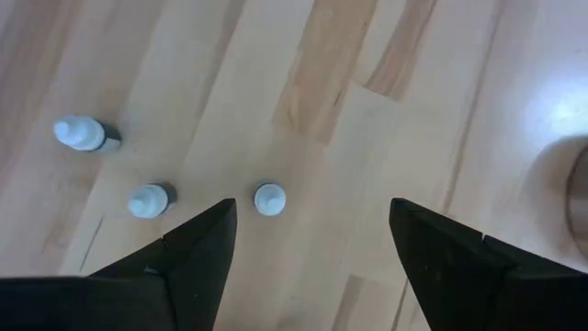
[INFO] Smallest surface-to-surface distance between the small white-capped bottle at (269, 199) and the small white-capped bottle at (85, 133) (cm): 8.5
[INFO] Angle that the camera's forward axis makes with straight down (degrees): 10
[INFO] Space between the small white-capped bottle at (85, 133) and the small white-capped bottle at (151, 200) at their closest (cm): 3.2
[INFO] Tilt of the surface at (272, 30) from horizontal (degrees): 0
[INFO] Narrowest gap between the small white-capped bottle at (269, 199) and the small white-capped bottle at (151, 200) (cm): 4.7
